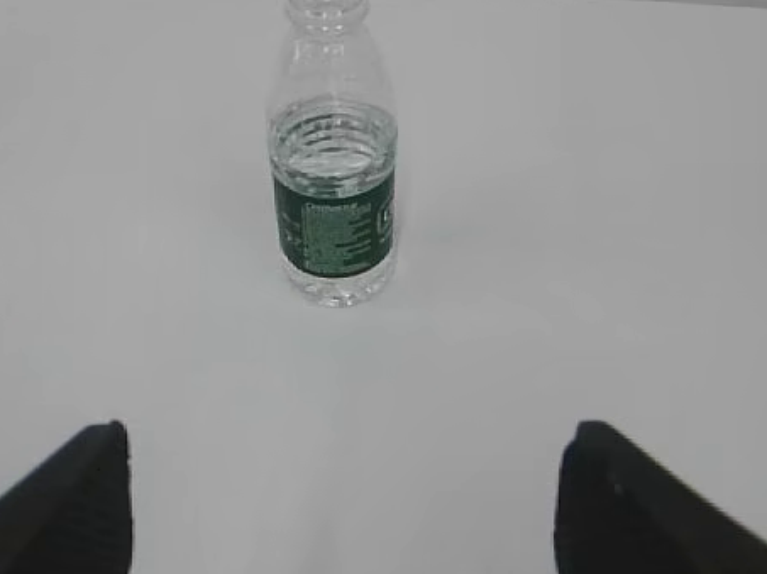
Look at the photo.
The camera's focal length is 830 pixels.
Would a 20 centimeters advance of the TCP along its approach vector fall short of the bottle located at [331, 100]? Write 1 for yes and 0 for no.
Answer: 1
